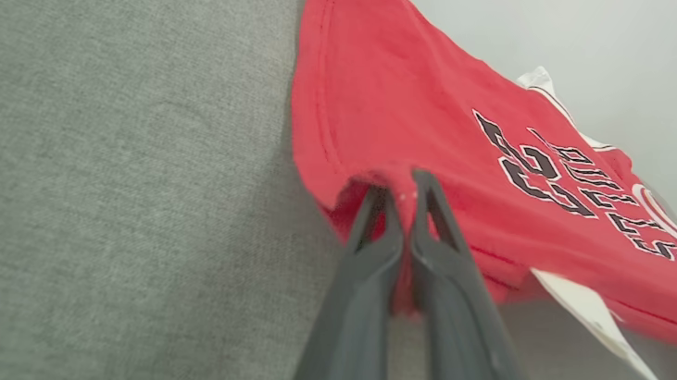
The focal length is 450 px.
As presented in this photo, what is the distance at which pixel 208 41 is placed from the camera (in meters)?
0.207

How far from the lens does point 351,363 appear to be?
0.205ft

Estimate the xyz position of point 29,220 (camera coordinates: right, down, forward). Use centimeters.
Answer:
(-8.4, 0.8, 13.1)

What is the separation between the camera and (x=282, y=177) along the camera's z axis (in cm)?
18.7

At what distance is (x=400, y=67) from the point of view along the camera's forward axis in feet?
0.805

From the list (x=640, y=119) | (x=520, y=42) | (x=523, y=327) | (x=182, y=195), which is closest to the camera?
(x=182, y=195)

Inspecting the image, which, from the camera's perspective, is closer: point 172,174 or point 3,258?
point 3,258

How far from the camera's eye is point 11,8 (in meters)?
0.160

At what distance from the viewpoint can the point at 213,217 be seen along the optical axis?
16.1 cm

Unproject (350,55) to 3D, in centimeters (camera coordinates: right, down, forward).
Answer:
(0.7, -7.3, 23.9)

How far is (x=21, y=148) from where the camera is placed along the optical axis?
13.9 cm

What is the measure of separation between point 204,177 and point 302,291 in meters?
0.054

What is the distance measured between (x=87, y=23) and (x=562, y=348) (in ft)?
0.894

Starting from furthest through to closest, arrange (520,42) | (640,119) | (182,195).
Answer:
(640,119), (520,42), (182,195)

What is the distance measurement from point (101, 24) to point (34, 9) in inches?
0.84

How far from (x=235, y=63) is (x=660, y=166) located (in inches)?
35.89

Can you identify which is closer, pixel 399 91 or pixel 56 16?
pixel 56 16

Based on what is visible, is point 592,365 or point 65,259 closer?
point 65,259

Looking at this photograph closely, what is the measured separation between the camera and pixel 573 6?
57.0 centimetres

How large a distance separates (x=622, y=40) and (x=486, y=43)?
0.209 meters

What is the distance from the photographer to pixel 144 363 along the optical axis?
13.0 centimetres

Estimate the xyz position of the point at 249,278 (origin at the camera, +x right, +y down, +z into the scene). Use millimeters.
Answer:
(-29, 30, 157)

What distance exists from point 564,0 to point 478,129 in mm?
461
